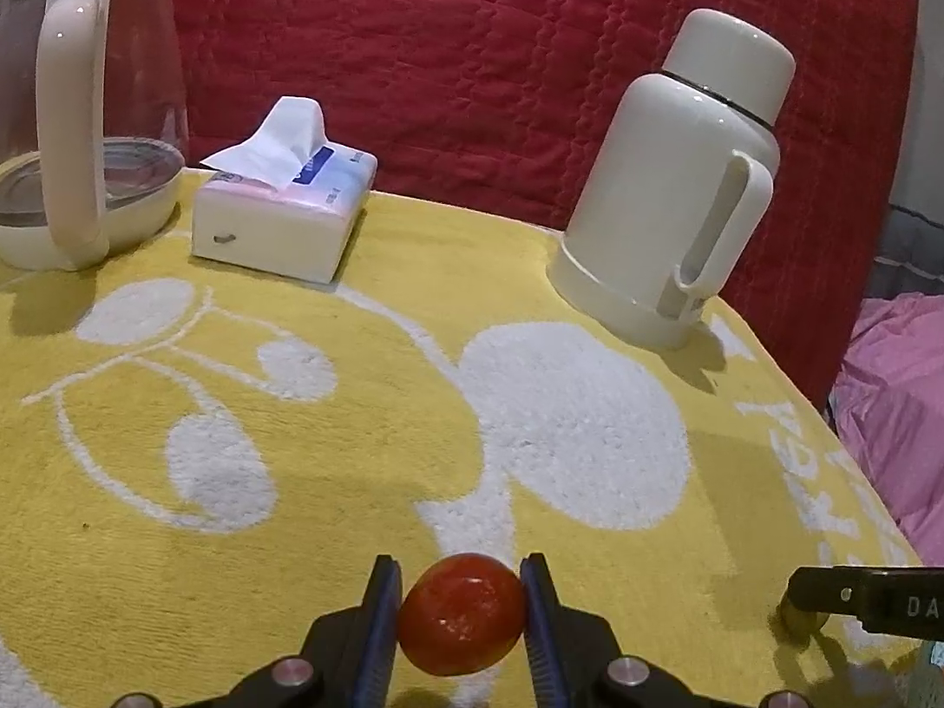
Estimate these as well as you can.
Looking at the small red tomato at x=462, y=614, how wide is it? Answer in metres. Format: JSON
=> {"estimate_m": 0.025}
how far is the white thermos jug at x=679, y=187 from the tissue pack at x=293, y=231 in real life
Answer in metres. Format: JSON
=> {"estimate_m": 0.237}
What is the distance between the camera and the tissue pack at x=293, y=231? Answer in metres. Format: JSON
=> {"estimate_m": 0.272}
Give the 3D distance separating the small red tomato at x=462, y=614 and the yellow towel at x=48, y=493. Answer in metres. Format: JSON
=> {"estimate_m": 0.156}
